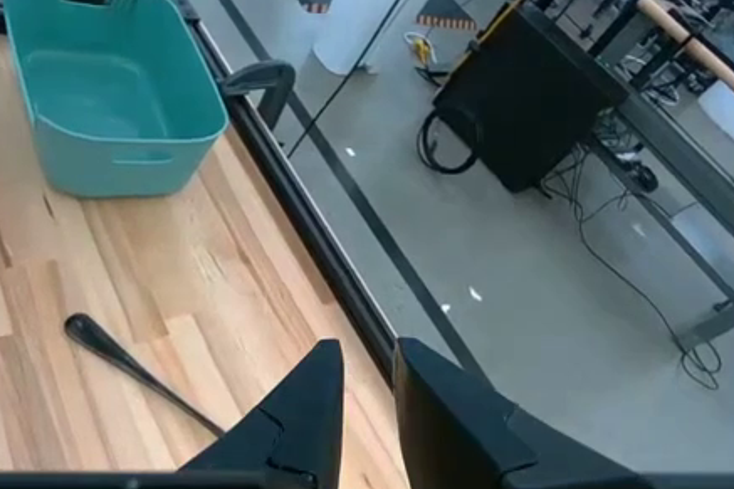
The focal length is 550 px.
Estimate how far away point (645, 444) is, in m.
1.857
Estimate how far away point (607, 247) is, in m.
2.537
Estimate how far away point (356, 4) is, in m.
2.195
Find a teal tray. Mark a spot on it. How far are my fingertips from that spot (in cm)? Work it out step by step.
Where the fingertips would meet: at (374, 358), depth ≈ 10.9 cm
Teal tray: at (121, 99), depth ≈ 51.7 cm
Ahead = object depth - fingertip depth = 51.7 - 10.9 = 40.8 cm
Right of the fingertips ≈ -20.2 cm
Down from the fingertips ≈ -17.7 cm
Straight-line distance = sqrt(ahead^2 + right^2 + down^2) = sqrt(40.8^2 + (-20.2)^2 + (-17.7)^2) = 48.8 cm
